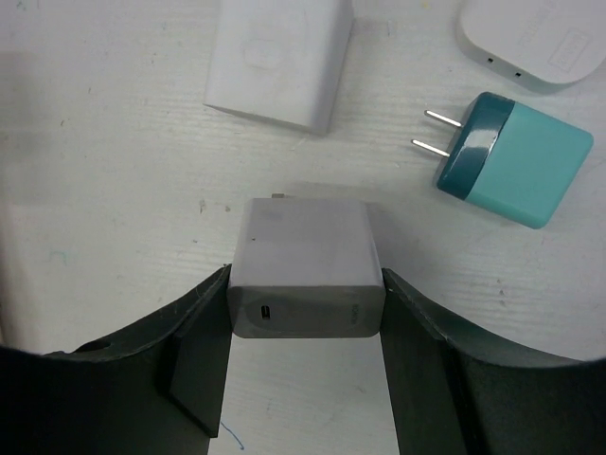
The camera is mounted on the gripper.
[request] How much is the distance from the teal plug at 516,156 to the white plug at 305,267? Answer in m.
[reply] 0.089 m
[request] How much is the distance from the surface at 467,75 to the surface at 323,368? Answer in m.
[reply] 0.161 m
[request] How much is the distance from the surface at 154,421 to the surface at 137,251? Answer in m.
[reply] 0.166 m
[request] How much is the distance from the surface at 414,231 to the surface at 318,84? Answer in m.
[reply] 0.080 m
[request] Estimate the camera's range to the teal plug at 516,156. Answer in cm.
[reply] 13.8 cm
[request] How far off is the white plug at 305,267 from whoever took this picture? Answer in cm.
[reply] 13.4 cm
